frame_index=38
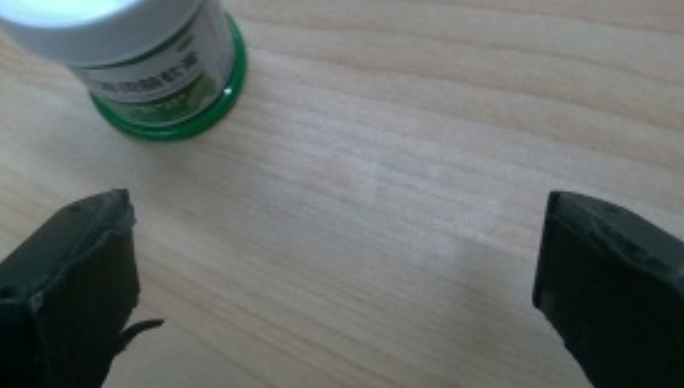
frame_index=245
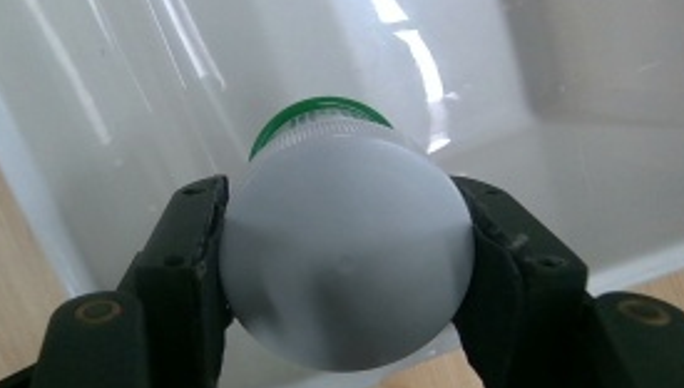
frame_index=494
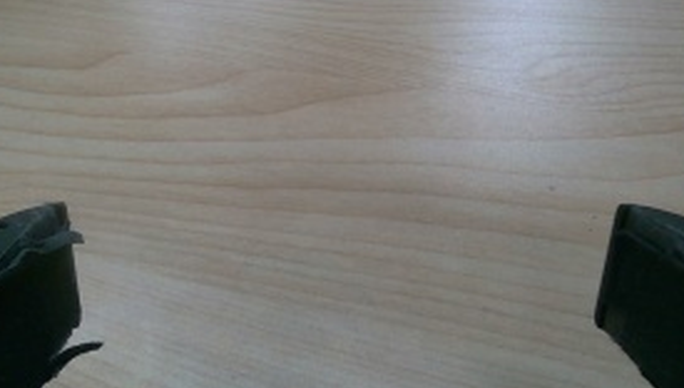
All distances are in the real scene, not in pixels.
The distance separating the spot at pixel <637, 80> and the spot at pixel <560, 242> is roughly 7.2 cm.
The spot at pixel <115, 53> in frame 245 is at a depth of 21.3 cm.
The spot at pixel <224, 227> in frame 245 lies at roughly 8.7 cm from the camera.
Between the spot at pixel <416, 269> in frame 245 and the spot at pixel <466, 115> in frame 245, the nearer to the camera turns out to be the spot at pixel <416, 269> in frame 245.
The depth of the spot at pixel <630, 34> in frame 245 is 22.9 cm.
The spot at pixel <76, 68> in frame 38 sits 9.1 cm from the camera.
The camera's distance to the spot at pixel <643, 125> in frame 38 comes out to 13.0 cm.
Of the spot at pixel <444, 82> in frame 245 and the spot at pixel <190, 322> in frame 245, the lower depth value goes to the spot at pixel <190, 322> in frame 245.
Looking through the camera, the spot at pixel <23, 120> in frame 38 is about 12.5 cm away.
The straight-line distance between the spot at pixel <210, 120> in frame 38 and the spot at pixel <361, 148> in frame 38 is 3.6 cm.
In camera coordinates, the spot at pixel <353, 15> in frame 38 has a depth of 13.4 cm.
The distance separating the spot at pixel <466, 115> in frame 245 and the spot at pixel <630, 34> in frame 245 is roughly 7.3 cm.
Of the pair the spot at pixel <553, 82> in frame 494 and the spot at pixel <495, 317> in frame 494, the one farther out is the spot at pixel <553, 82> in frame 494.
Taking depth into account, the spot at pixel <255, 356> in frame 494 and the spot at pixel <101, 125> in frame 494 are 9.8 cm apart.
